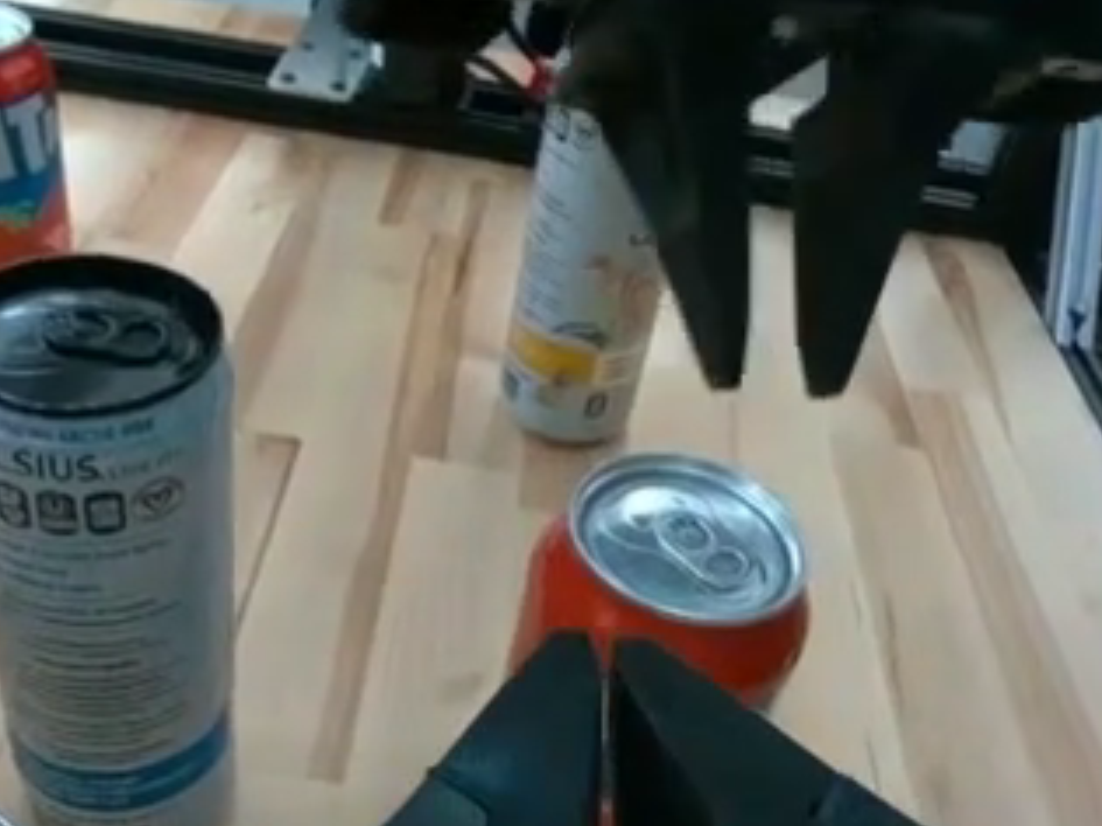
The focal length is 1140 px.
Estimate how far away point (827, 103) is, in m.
0.252
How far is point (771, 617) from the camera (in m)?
0.239
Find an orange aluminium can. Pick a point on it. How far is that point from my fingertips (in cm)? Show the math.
Where the fingertips would meet: pixel (604, 680), depth ≈ 11.0 cm
Orange aluminium can: pixel (673, 561), depth ≈ 24.6 cm
Forward = object depth - fingertip depth = 24.6 - 11.0 = 13.6 cm
Right of the fingertips ≈ 2.7 cm
Down from the fingertips ≈ -0.2 cm
Distance = sqrt(forward^2 + right^2 + down^2) = sqrt(13.6^2 + 2.7^2 + (-0.2)^2) = 13.9 cm
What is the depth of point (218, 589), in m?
0.255
